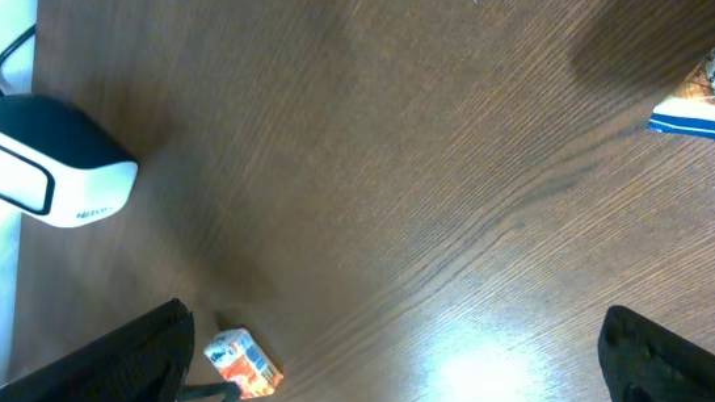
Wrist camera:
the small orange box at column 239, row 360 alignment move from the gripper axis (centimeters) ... 16 to the left, 29 down
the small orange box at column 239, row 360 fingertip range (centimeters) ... 41
